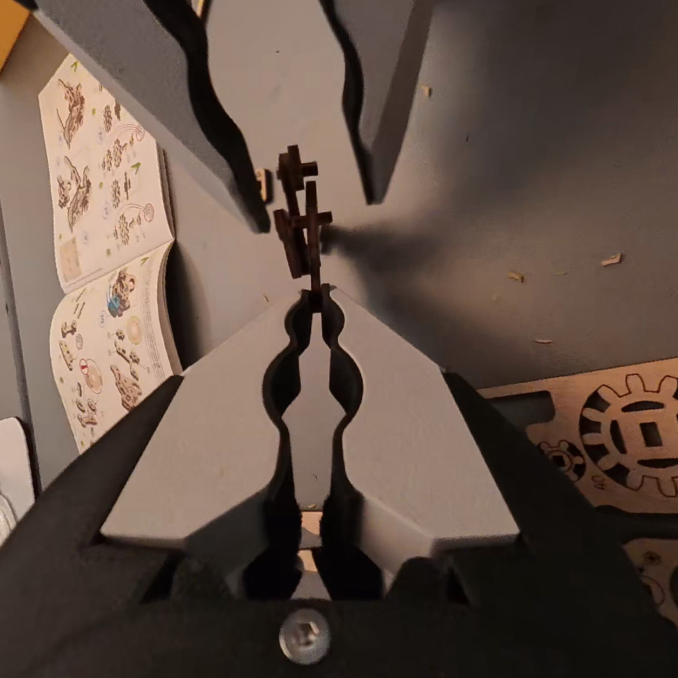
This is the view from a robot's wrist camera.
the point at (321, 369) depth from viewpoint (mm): 176
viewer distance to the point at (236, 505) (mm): 68
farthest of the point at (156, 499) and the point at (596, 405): point at (596, 405)
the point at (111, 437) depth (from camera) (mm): 80
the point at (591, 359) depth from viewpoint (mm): 121
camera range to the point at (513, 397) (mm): 133
